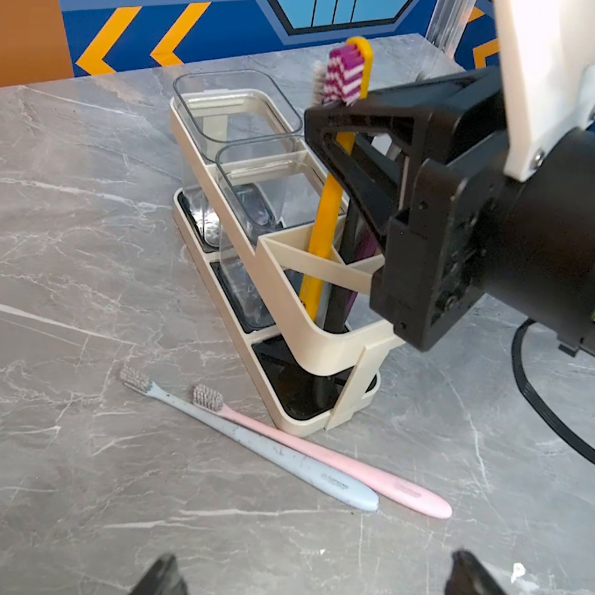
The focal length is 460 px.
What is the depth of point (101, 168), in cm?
41.6
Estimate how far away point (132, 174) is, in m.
0.419
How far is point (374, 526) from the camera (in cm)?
28.7
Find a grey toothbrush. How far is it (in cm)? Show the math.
Position in the image: (302, 466)
Opposite edges: (120, 376), (378, 505)
Apparent size = √((378 - 120)² + (505 - 376)²) = 288 px
True size ≈ 18.5 cm
Distance = focal length × true size / apparent size = 460 × 18.5 / 288 = 29.5 cm
